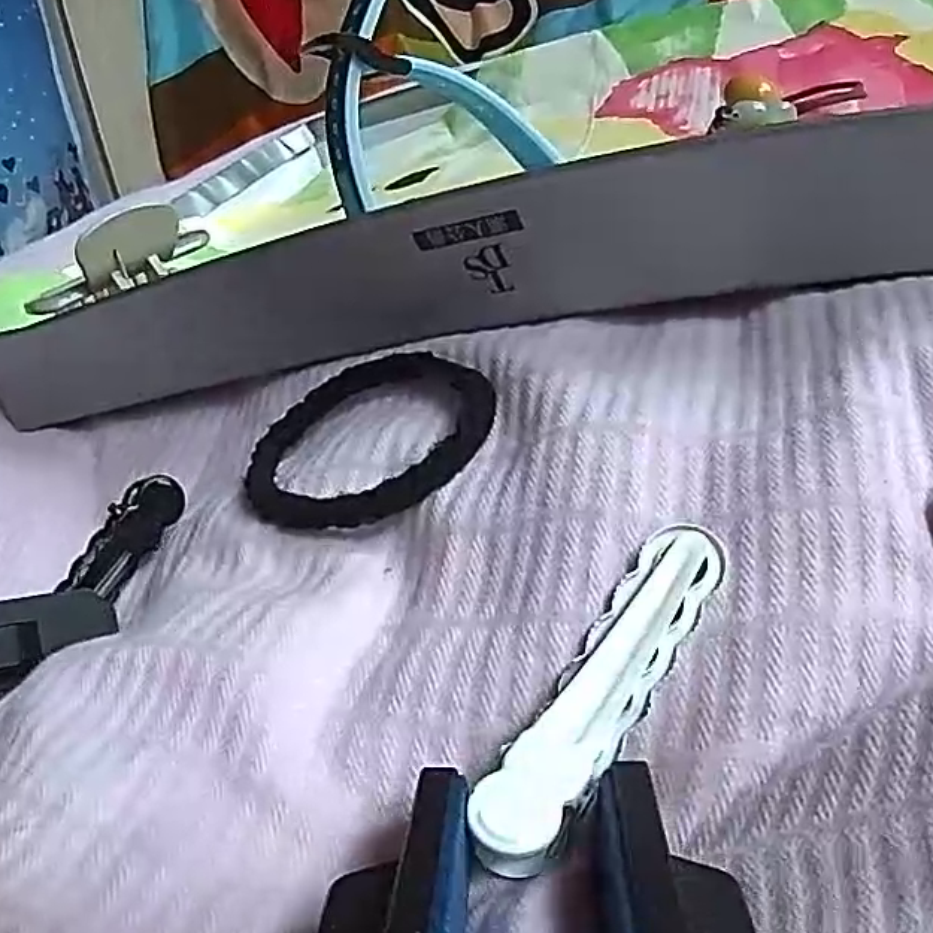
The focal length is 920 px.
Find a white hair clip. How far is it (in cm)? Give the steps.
Location: (612, 696)
Endpoints: (561, 675), (638, 726)
Span in the image = √((638 - 561)² + (726 - 675)²) = 92 px
True span ≈ 1.2 cm
Distance = focal length × true span / span in the image = 920 × 1.2 / 92 = 12.0 cm
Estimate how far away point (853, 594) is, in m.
0.119
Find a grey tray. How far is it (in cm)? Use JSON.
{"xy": [811, 230], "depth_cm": 16.0}
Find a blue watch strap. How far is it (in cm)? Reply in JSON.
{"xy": [362, 27], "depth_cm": 17.3}
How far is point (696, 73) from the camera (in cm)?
33.4
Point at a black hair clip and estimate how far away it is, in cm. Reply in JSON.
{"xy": [132, 529], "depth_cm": 19.5}
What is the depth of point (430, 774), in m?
0.109
